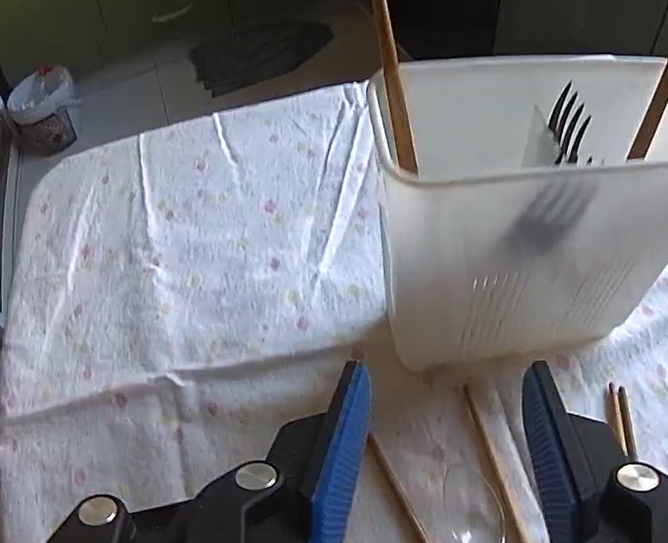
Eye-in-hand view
(1) hey which is further back, the flowered tablecloth at (191, 270) or the black fork at (566, 123)
A: the flowered tablecloth B: the black fork
Solution: A
(2) Give the depth of the spot at pixel (526, 104) relative to the camera.
A: 13 inches B: 5 inches C: 8 inches
Solution: C
(3) I need to know which is nearer the camera, the spot at pixel (494, 290) or the white utensil holder at (557, 236).
A: the white utensil holder at (557, 236) B: the spot at pixel (494, 290)
Solution: A
(4) The spot at pixel (40, 264) closer than the spot at pixel (572, 207)?
A: Yes B: No
Solution: B
(5) Which is at a greater distance from the camera, the spot at pixel (431, 257) or the spot at pixel (515, 185)?
A: the spot at pixel (515, 185) B: the spot at pixel (431, 257)
Solution: B
(6) Give me the depth of the spot at pixel (568, 67).
A: 4 inches B: 7 inches C: 13 inches
Solution: B
(7) How far is the flowered tablecloth at (191, 270) located from the black fork at (566, 123)?
A: 10 inches B: 3 inches C: 2 inches D: 6 inches
Solution: A
